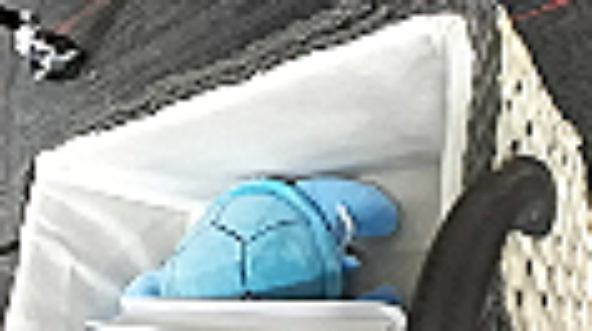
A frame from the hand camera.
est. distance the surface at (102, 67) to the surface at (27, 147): 235 mm
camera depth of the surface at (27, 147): 783 mm
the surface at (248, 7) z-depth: 506 mm
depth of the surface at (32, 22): 655 mm
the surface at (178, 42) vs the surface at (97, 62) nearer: the surface at (178, 42)
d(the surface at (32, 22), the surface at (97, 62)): 95 mm
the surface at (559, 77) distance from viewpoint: 299 mm
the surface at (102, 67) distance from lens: 675 mm
